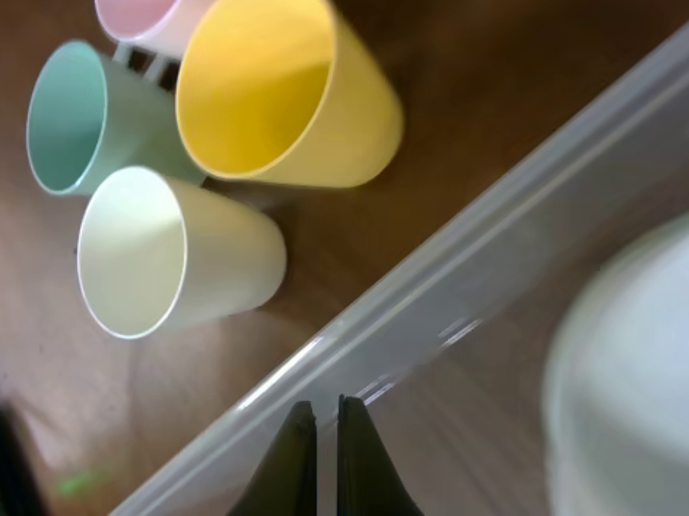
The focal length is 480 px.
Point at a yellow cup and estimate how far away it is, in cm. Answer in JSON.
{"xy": [292, 120], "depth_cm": 23.1}
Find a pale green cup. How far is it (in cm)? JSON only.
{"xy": [88, 80], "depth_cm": 27.6}
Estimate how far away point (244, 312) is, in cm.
28.1
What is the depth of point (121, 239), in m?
0.236
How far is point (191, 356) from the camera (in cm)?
30.2
